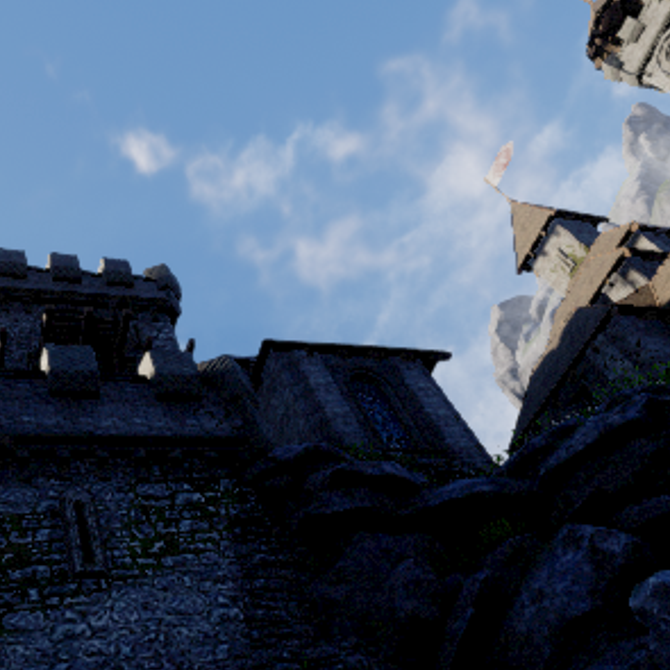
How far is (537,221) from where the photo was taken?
49.8 meters

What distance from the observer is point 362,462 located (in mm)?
19081

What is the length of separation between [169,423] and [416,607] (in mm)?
8222

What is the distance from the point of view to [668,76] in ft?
210

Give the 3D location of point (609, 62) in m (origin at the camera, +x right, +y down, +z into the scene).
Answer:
(20.87, -20.56, 68.21)

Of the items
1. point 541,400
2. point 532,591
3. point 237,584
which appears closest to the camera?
point 532,591

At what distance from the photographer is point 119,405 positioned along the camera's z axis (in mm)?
19469

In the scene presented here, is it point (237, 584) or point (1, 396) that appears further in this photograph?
point (1, 396)

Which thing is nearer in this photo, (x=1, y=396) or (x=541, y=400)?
(x=1, y=396)

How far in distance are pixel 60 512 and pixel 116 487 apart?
173 cm

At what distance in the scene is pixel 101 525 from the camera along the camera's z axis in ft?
53.1

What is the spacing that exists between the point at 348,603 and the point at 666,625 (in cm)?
731

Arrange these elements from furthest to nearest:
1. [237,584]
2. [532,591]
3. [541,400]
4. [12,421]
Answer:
[541,400]
[12,421]
[237,584]
[532,591]

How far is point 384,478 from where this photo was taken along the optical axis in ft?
61.7

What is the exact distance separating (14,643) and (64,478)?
4.79 metres

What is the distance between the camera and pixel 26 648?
12859mm

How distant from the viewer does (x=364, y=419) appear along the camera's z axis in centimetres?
2354

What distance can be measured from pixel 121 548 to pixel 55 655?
3.25 m

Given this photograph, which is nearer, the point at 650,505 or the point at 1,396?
the point at 650,505

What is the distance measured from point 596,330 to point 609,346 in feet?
2.42

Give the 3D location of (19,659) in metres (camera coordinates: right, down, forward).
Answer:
(-6.16, 6.36, 12.61)

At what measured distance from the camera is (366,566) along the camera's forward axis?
17021mm

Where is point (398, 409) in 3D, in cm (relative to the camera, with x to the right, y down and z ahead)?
(197, 266, 2481)
